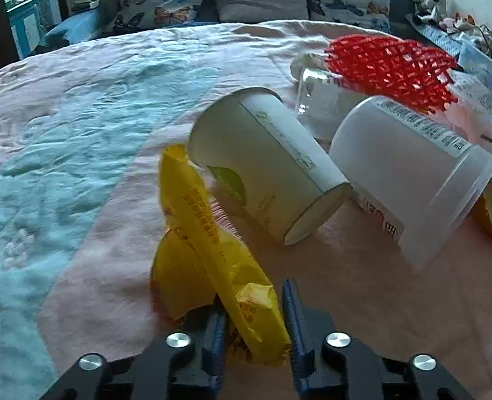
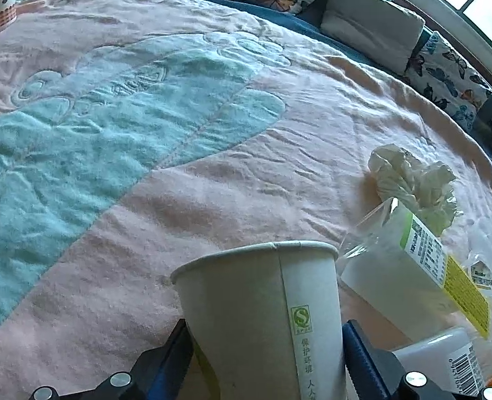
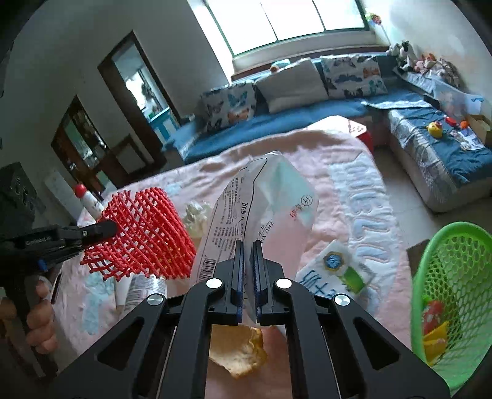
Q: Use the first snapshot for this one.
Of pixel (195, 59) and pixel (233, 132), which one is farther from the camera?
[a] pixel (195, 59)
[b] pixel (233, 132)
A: a
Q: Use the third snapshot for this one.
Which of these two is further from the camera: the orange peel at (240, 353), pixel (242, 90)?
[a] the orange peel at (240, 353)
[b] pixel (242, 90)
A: b
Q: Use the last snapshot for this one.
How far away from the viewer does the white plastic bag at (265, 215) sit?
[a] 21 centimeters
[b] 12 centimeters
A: b
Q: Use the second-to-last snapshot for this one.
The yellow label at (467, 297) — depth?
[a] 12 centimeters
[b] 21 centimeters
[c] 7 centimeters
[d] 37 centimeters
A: a
